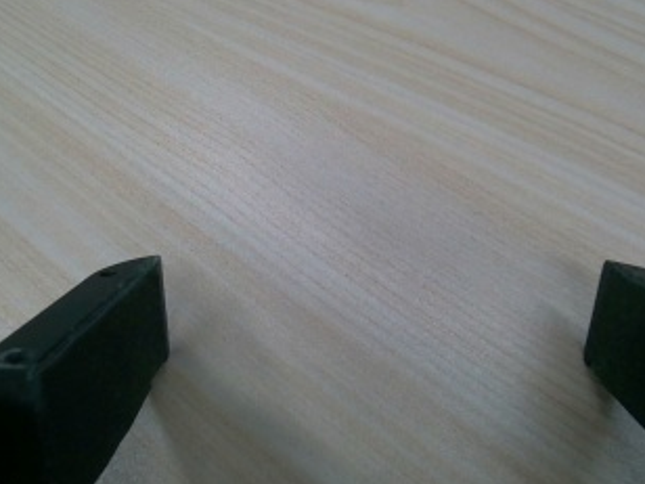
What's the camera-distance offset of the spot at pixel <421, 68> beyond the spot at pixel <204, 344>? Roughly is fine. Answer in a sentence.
The spot at pixel <421, 68> is more remote from the camera than the spot at pixel <204, 344> by 38 millimeters.

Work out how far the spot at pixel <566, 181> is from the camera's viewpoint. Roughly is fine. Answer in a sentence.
The z-distance from the camera to the spot at pixel <566, 181> is 118 millimeters.

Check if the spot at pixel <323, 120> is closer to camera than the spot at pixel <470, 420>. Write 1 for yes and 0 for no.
0

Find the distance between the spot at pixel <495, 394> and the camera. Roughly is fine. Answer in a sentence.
The depth of the spot at pixel <495, 394> is 94 millimeters.

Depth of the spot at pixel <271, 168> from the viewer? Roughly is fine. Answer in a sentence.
From the viewpoint of this photo, the spot at pixel <271, 168> is 122 millimeters away.

